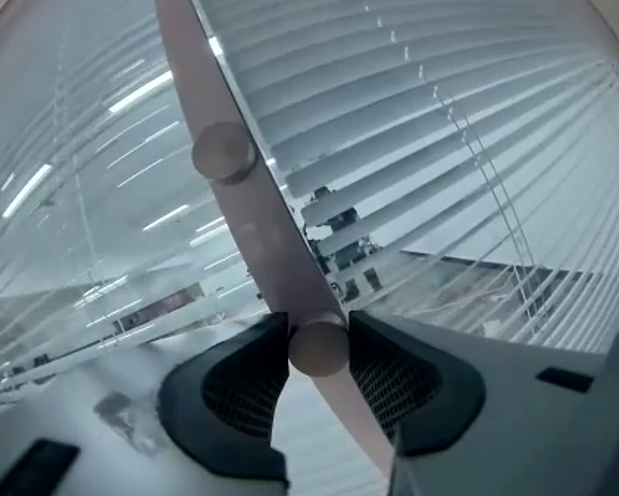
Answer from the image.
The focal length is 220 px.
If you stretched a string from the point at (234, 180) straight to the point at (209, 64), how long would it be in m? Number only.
0.086
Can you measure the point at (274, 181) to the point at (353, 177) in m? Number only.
0.055
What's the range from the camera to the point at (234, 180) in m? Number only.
0.103
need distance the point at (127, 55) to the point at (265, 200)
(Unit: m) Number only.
0.196
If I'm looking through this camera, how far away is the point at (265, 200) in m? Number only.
0.110
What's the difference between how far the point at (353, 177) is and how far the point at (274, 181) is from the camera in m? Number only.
0.026
